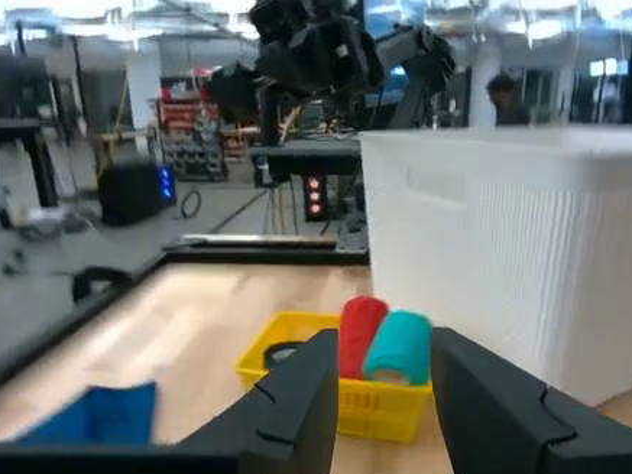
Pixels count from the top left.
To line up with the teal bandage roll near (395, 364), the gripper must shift right.
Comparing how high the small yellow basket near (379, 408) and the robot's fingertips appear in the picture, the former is lower.
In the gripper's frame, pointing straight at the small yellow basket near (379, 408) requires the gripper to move down.
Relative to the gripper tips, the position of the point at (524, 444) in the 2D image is lower.
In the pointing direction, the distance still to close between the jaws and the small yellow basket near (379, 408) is 7.6 inches.
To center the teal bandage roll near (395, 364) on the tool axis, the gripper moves 1.0 inches to the right and 5.0 inches down.
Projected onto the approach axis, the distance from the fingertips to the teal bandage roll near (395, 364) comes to 7.6 inches.
